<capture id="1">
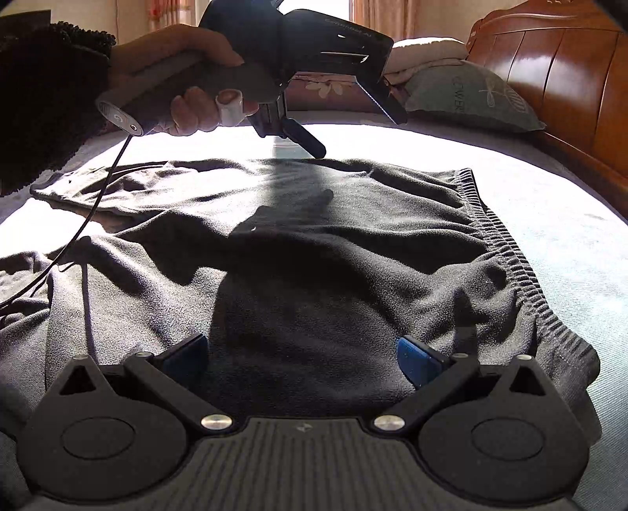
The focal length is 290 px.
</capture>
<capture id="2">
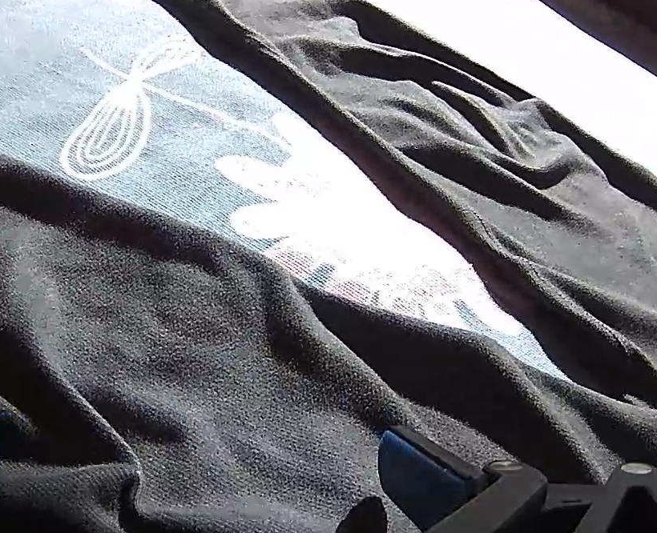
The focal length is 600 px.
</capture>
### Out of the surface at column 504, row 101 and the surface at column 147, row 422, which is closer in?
the surface at column 147, row 422

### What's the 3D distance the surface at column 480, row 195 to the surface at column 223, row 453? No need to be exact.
approx. 7 in

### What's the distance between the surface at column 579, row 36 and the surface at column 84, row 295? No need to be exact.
approx. 22 in

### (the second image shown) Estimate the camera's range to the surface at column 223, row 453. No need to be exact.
approx. 6 in

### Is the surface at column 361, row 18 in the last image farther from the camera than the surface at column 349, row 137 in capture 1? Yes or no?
no

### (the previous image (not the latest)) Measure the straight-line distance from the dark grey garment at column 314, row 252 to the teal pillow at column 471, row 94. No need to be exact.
approx. 31 in

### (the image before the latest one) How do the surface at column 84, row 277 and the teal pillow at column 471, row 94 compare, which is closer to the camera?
the surface at column 84, row 277

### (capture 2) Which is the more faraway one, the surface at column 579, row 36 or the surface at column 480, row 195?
the surface at column 579, row 36

